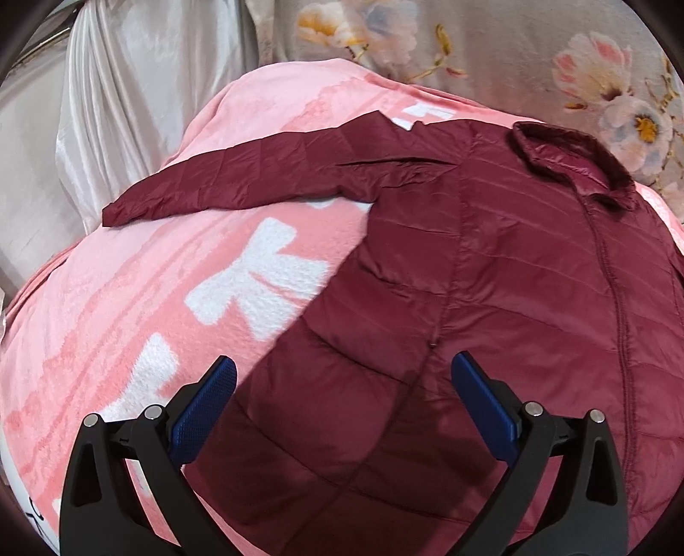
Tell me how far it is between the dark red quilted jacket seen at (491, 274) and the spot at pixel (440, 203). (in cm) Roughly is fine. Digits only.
9
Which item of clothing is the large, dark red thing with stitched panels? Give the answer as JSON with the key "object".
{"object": "jacket"}
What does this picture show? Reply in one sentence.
A garment with a stand-up collar and one sleeve stretched out lies on pink and white patterned fabric, with two black gripper fingers with blue pads in the foreground.
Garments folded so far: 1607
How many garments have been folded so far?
1607 garments
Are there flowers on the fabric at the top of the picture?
Yes, the fabric at the top has flowers on it.
